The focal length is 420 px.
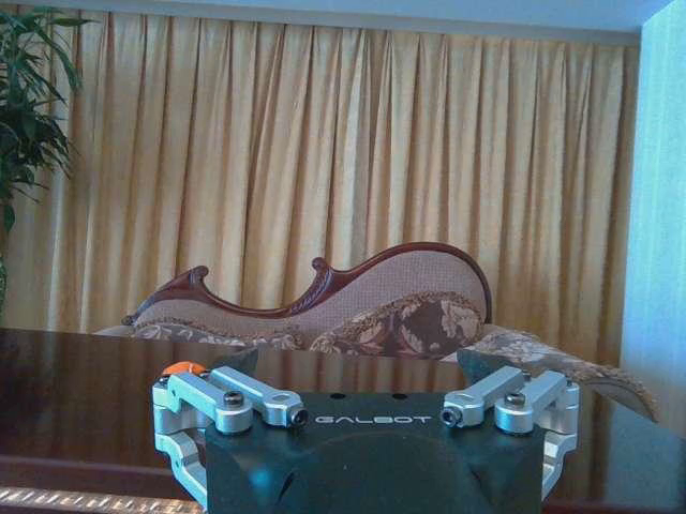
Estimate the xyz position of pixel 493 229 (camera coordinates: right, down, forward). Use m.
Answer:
(0.919, -0.178, 2.480)

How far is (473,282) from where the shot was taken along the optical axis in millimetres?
1915

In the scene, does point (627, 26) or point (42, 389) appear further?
point (627, 26)

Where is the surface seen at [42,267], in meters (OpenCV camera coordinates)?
(-1.764, 0.045, 2.480)

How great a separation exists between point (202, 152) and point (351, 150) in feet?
2.913

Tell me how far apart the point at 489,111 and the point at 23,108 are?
2.403 metres

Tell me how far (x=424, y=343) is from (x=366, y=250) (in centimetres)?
94.6

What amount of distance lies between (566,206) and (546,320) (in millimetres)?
693

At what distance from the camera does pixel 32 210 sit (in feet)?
8.108

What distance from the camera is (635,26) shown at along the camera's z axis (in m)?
2.122

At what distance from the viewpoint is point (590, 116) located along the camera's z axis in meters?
2.507

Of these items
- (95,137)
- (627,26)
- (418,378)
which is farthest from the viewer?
(95,137)

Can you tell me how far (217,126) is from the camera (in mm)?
2495

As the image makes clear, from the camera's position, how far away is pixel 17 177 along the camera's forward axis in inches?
75.29

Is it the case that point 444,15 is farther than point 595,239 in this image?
No

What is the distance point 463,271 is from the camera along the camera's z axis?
1.916m

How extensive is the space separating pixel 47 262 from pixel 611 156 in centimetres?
341.4

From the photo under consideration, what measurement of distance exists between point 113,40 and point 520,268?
109.94 inches

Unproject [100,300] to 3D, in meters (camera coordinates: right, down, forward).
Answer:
(-1.415, 0.242, 2.478)

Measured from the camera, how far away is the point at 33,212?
247.2cm

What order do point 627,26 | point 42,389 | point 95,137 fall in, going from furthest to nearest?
point 95,137 > point 627,26 > point 42,389

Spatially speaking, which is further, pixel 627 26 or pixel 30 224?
pixel 30 224

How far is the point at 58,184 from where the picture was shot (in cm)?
245.5
